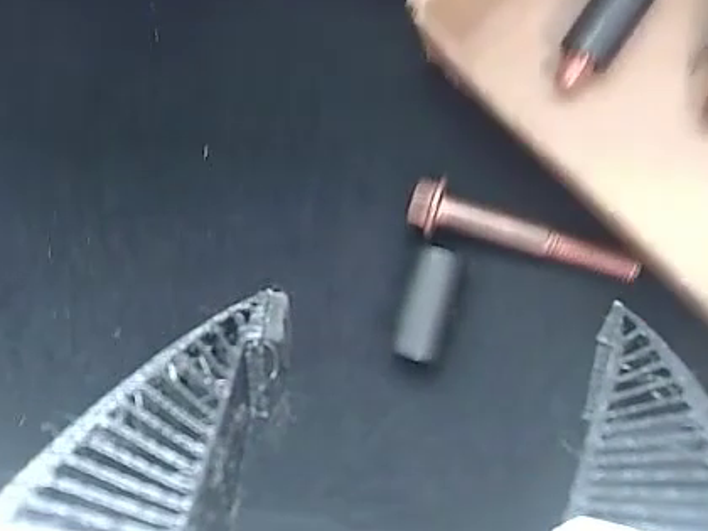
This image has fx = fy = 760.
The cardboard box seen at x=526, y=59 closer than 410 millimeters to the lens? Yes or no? Yes
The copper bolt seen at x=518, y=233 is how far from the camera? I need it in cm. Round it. 25 centimeters
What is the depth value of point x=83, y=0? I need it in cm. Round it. 31 centimeters
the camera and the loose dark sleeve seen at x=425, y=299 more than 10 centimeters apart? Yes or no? Yes
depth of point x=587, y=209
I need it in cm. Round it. 25 centimeters
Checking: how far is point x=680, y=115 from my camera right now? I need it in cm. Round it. 24 centimeters
